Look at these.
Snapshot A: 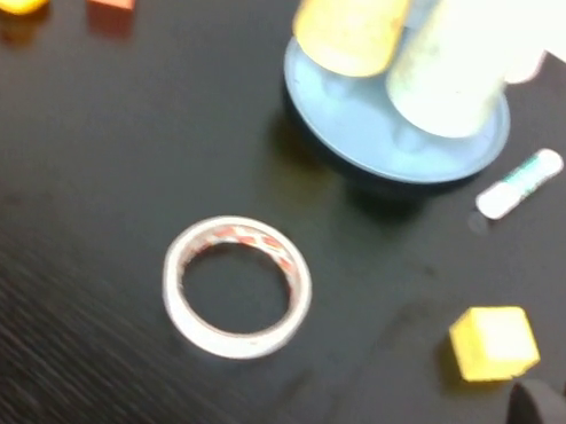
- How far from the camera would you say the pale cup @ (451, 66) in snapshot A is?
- Roughly 18.7 in
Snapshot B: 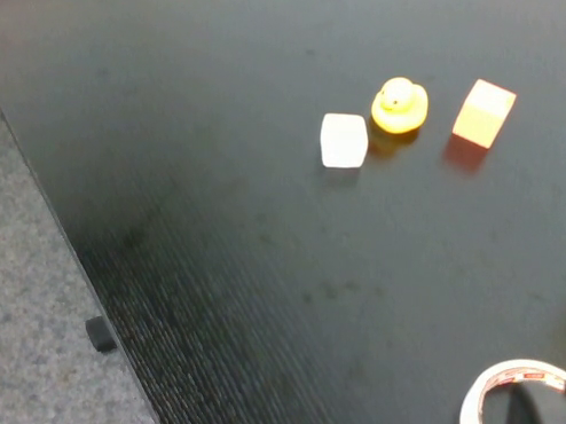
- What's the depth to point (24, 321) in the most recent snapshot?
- Roughly 46.3 in
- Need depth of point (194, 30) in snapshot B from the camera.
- Roughly 25.7 in
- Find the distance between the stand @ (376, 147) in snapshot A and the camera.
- Roughly 22.3 in
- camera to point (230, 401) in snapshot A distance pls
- Roughly 16.5 in
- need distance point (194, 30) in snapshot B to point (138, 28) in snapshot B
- Roughly 2.0 in
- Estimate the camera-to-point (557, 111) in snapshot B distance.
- Roughly 25.6 in
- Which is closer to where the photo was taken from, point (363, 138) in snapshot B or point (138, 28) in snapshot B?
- Point (363, 138) in snapshot B
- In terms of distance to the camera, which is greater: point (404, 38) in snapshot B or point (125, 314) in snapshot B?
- Point (404, 38) in snapshot B
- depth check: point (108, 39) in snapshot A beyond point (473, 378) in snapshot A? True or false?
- True
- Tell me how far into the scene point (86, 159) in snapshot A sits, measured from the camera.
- Roughly 19.0 in
